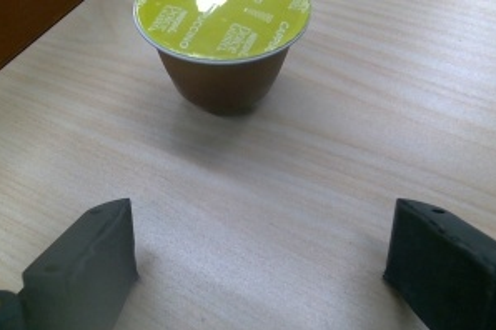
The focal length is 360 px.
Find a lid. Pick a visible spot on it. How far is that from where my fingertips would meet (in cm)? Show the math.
Where the fingertips would meet: pixel (259, 220), depth ≈ 11.2 cm
Lid: pixel (208, 30), depth ≈ 10.1 cm
Ahead = object depth - fingertip depth = 10.1 - 11.2 = -1.1 cm
Right of the fingertips ≈ -1.5 cm
Down from the fingertips ≈ -5.4 cm
Distance = sqrt(ahead^2 + right^2 + down^2) = sqrt((-1.1)^2 + (-1.5)^2 + (-5.4)^2) = 5.7 cm
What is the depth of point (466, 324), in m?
0.067
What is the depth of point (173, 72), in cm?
11.1
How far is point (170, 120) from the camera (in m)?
0.133
